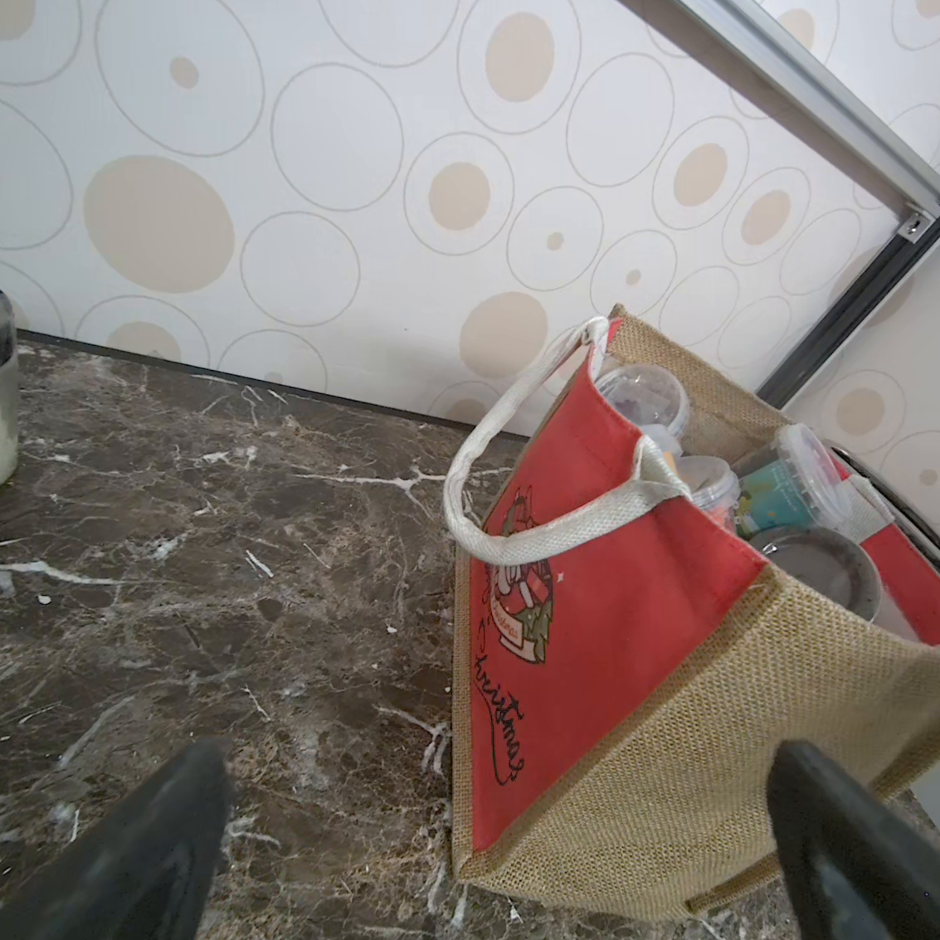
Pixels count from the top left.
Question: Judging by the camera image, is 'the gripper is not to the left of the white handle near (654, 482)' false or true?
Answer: false

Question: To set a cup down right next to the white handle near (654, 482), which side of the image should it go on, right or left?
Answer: right

